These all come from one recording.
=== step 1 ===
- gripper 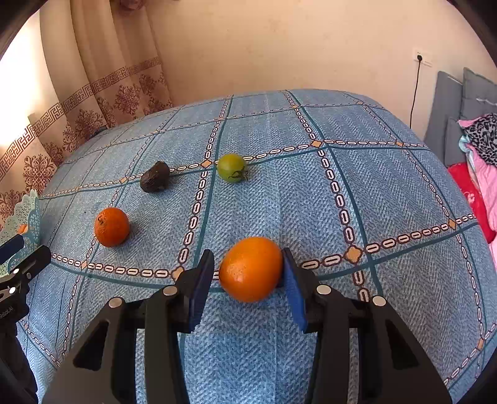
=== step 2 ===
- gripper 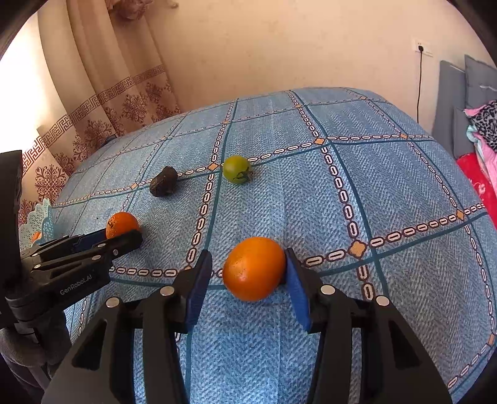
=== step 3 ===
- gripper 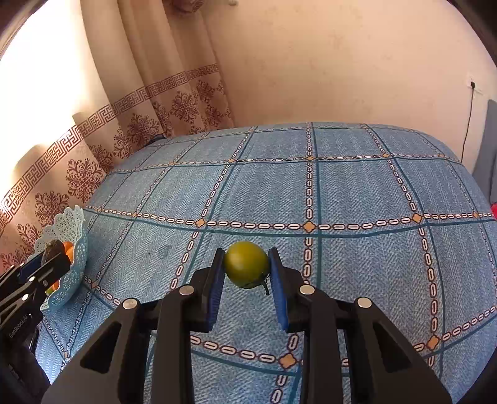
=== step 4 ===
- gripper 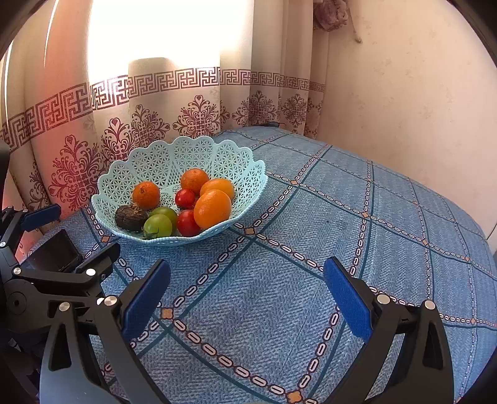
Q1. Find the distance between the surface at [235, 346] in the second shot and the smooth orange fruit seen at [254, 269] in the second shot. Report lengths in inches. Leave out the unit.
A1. 2.1

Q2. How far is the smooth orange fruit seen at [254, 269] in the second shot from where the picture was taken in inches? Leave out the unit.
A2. 3.9

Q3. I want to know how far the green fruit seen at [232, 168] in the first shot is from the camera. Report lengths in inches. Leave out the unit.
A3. 6.7

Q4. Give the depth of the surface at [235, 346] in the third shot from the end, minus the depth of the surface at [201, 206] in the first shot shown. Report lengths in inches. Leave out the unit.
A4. -3.1

